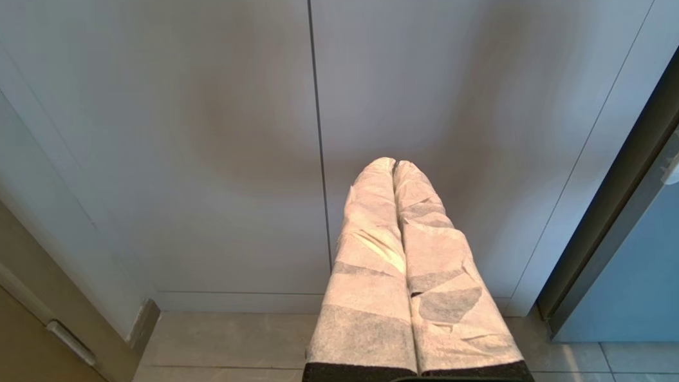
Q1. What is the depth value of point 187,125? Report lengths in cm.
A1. 71.4

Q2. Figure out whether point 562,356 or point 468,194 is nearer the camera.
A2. point 468,194

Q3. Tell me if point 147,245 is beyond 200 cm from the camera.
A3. No.

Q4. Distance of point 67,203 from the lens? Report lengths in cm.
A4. 80.4

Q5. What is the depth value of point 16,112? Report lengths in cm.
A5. 68.6

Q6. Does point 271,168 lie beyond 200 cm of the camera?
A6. No.

